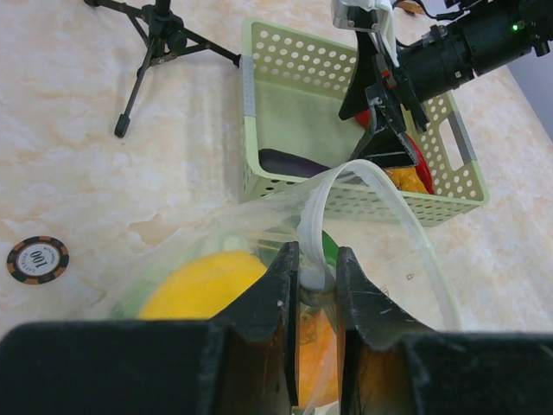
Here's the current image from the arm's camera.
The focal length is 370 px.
How far from the camera would you say the yellow lemon at pixel (196, 285) is? (in mm) Say it as you would aloud.
Answer: One hundred ninety-one millimetres
camera to the point at (270, 170) distance pls
(in mm) Say it as you would aloud.
Answer: Three hundred seventy-four millimetres
Depth order question: does the point at (548, 289) come after the point at (167, 307) going away from the camera?
Answer: Yes
Need depth of the poker chip at pixel (37, 259) from the camera. (in mm) Say it as you would aloud.
Answer: Three hundred fourteen millimetres
Which is further off, the point at (178, 26) or the point at (333, 137)?
Answer: The point at (333, 137)
What's the camera depth reading for the point at (386, 267)? (in mm) Say it as you would aloud.
Answer: Four hundred twenty-seven millimetres
Taking depth into account, what's the distance between the poker chip at pixel (37, 259) and the point at (548, 289)? (in mm) Say it as you would aloud.
Answer: Six hundred twenty-one millimetres
How much distance separates the camera from the point at (284, 181)? (in mm) Say it as you would aloud.
Answer: Three hundred thirty-seven millimetres
